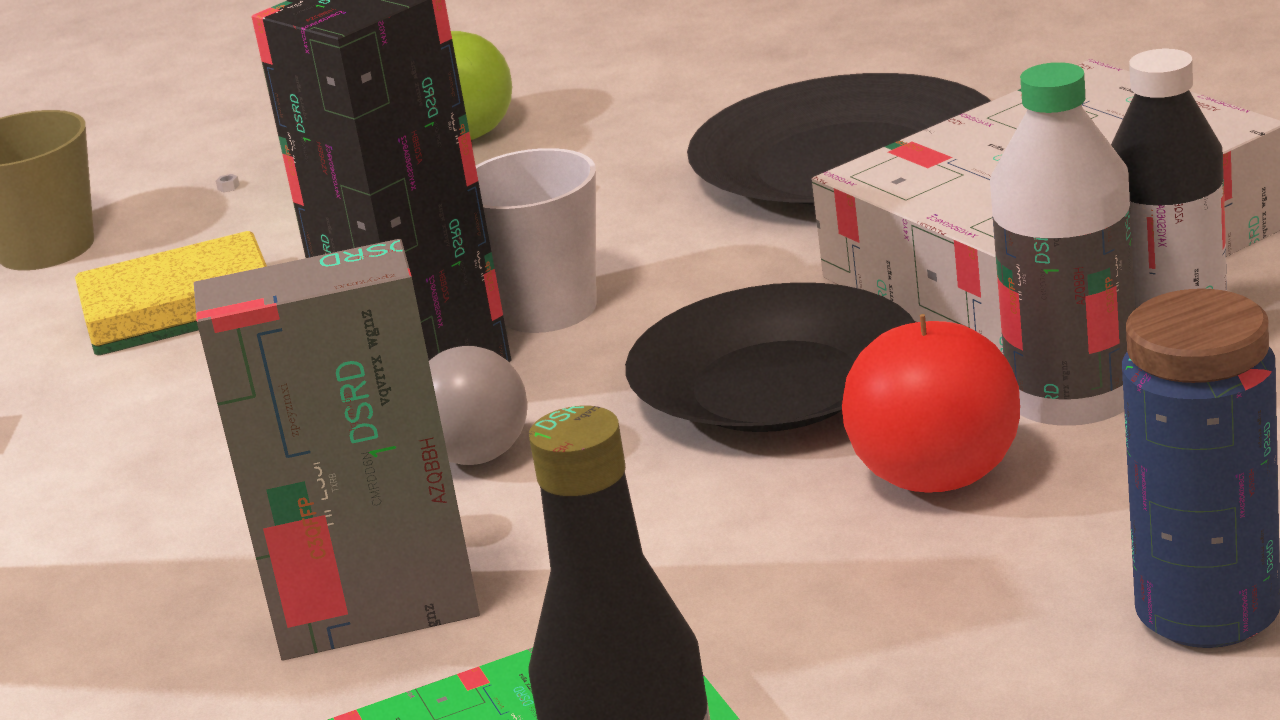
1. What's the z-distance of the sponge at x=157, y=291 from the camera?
145.8 cm
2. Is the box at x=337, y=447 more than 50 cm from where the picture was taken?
yes
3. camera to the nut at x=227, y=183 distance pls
163.7 cm
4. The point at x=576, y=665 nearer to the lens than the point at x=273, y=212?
yes
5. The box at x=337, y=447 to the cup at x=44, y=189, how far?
52.0 cm
